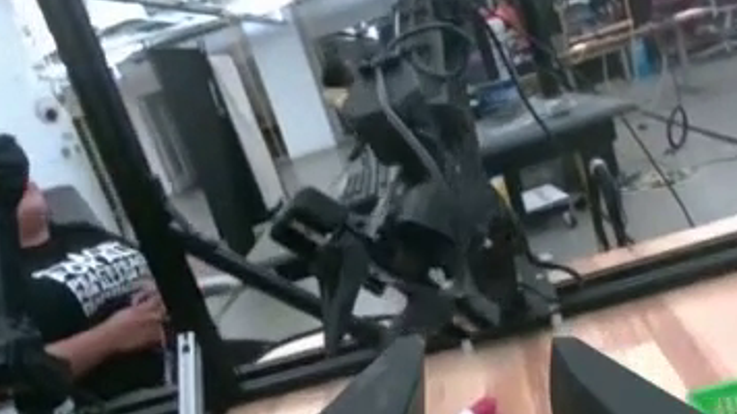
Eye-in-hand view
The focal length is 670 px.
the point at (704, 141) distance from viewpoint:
402.9 cm
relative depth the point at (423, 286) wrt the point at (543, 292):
-25.6 cm
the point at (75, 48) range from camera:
74.3 cm
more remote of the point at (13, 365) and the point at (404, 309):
the point at (13, 365)
